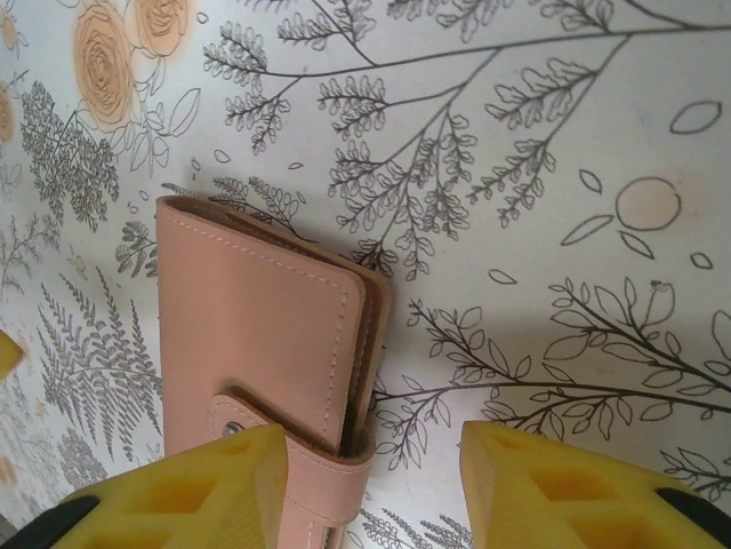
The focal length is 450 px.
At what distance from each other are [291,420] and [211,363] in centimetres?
3.1

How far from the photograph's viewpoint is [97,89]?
161 mm

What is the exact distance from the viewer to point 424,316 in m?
0.10

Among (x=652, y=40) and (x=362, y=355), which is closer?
(x=652, y=40)

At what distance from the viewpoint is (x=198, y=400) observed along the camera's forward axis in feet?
0.43

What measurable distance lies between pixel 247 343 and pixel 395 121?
0.06 meters

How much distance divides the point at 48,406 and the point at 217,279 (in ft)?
0.81

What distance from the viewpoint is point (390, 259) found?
10.3cm

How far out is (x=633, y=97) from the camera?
0.228 feet

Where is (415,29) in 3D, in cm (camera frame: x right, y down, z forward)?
(0.9, -4.8, 8.7)

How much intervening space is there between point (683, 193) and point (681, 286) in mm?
15

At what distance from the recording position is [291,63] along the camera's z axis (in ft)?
0.35

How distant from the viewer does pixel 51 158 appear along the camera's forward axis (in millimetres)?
195

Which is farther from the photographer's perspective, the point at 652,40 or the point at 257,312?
the point at 257,312

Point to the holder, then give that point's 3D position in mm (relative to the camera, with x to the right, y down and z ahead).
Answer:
(257, 332), at (-27, 14, 109)

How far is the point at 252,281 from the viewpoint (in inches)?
4.18

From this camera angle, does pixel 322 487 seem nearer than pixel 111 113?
Yes

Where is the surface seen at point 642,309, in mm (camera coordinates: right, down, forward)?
(47, 6, 75)
